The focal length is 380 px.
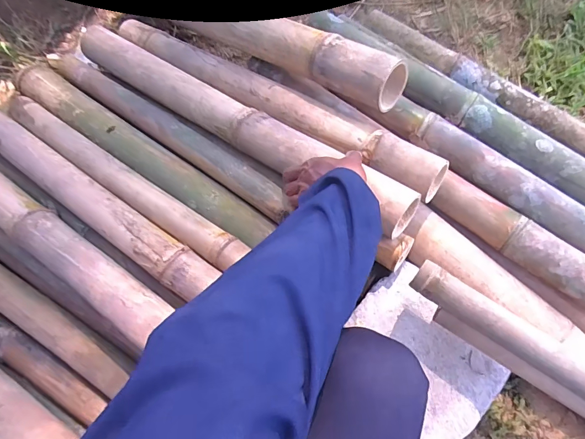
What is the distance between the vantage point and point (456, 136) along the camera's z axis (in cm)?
56.7

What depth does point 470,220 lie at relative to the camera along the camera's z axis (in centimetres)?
54.7

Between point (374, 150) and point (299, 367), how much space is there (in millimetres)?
360

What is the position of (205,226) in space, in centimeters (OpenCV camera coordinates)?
(-12.1, 1.0, 54.1)

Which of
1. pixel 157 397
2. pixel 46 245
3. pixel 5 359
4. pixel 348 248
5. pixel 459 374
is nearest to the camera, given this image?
pixel 157 397

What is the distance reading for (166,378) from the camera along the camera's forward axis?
18.9 centimetres

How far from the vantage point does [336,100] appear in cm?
63.1

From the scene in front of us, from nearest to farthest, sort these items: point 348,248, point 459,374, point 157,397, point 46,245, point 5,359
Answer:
point 157,397, point 348,248, point 459,374, point 46,245, point 5,359

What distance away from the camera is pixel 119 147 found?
62.3 centimetres

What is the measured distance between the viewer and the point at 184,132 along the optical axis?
24.58 inches

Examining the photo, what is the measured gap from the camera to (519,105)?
62.6 centimetres

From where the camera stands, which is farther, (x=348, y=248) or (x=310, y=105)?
(x=310, y=105)

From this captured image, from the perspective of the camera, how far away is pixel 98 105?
0.684 metres

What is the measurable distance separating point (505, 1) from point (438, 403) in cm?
78.6

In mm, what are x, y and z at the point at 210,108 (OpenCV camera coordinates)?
(-127, -174, 601)

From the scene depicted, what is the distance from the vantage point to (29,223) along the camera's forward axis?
0.552 m

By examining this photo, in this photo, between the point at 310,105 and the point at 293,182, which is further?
the point at 310,105

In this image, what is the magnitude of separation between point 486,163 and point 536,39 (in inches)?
14.35

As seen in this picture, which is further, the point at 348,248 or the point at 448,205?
the point at 448,205

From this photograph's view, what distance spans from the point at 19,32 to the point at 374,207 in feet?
2.673

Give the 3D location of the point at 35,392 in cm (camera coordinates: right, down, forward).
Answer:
(-36.8, 24.9, 57.2)

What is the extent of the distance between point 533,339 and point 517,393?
20.1 cm

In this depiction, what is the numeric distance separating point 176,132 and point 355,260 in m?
0.408
